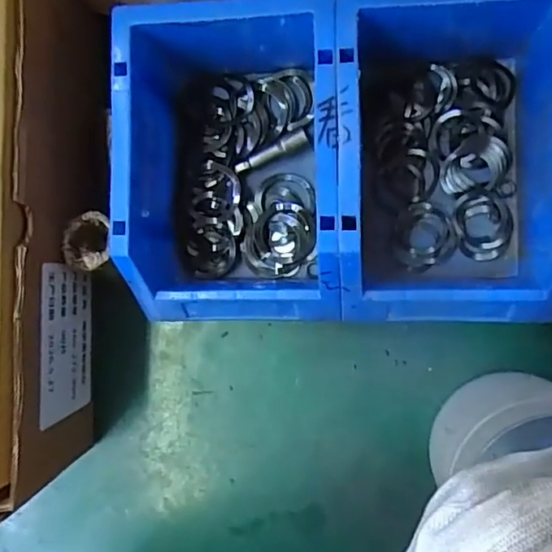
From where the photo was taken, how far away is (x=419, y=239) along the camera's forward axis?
0.311 m

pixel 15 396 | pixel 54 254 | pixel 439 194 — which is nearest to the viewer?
pixel 15 396

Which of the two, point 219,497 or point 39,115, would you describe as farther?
point 219,497

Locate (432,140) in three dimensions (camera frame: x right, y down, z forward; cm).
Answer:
(8.7, -7.6, 30.7)

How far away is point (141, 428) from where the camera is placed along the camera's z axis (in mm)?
339

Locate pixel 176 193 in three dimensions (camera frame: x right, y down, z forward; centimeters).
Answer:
(-5.8, -4.8, 32.3)

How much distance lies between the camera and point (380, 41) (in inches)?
11.71

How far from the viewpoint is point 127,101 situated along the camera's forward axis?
26.3 cm

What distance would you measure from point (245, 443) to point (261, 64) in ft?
0.724

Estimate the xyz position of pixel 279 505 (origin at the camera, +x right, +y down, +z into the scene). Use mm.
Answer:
(2, 132, 324)

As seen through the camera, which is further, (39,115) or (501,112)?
(501,112)

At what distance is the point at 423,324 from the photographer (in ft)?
1.034

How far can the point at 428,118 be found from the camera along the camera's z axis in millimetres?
305

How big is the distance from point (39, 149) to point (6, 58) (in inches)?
1.66

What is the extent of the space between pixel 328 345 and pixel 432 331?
5.9 centimetres

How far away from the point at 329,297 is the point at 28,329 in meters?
0.142

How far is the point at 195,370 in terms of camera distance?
1.096 feet

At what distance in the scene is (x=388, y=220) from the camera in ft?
1.031

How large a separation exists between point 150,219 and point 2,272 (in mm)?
73

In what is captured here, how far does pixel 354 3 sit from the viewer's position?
0.248 metres

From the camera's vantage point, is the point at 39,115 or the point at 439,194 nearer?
the point at 39,115

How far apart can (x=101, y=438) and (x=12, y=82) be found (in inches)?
8.17

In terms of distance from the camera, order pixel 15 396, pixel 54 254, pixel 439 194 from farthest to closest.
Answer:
pixel 439 194, pixel 54 254, pixel 15 396
